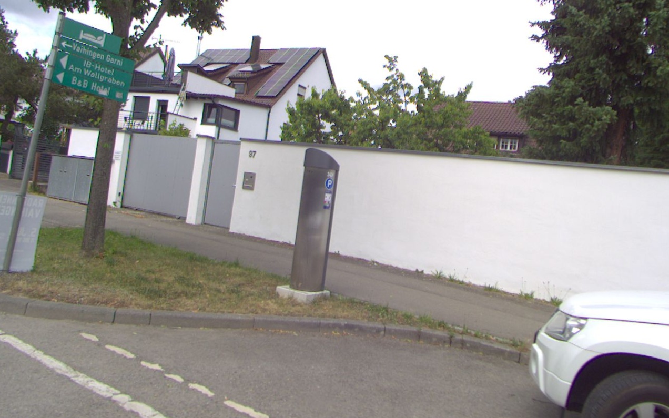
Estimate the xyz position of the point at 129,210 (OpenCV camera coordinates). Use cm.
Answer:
(-593, 4, 1535)

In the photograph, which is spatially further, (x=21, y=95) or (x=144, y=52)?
(x=21, y=95)

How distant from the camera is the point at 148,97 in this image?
3193 cm

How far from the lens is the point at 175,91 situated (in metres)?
30.6

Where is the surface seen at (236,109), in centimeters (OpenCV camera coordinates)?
(-563, -556, 3024)

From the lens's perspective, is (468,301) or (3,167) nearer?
(468,301)

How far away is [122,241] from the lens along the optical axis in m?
9.25

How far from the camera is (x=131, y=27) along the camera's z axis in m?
7.15

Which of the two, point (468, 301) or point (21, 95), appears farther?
point (21, 95)

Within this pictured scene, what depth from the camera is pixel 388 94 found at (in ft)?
80.9

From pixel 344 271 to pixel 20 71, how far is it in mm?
18254

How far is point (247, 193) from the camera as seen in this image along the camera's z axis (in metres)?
12.5

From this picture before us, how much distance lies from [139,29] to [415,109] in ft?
57.3

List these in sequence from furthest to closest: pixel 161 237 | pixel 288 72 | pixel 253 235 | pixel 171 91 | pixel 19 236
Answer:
pixel 288 72 → pixel 171 91 → pixel 253 235 → pixel 161 237 → pixel 19 236

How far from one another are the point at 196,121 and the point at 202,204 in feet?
56.9

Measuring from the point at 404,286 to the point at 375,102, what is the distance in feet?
56.3

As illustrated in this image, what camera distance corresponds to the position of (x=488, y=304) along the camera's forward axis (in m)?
7.90

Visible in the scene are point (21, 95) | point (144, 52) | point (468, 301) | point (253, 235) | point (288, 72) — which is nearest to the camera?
point (144, 52)

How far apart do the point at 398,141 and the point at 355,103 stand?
6812mm

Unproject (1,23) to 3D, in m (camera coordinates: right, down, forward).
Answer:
(-12.79, -6.87, 20.45)

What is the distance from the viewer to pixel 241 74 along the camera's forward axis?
3550 cm

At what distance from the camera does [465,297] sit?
8.20 meters

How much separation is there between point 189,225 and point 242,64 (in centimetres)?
2792
